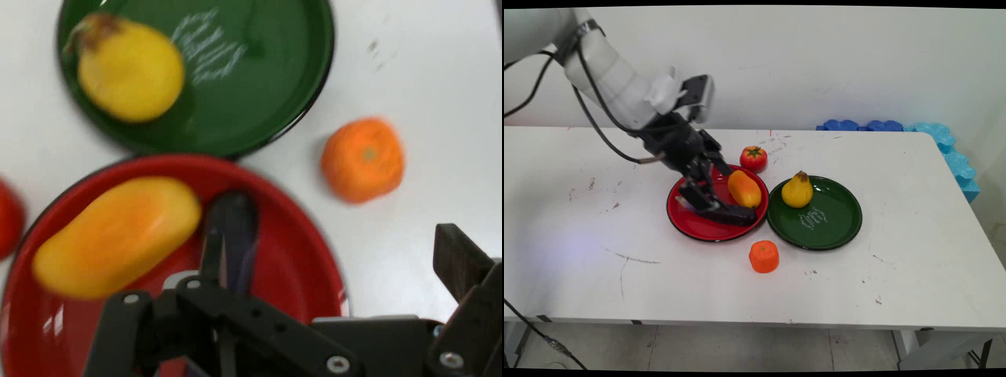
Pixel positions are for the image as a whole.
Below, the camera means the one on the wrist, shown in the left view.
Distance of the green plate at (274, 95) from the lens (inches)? About 14.7 in
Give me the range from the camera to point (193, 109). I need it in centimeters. About 37.2 cm
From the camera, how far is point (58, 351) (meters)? About 0.336 m
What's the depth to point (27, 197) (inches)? About 14.3 in
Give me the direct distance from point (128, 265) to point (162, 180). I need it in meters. About 0.062 m
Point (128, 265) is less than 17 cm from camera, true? No
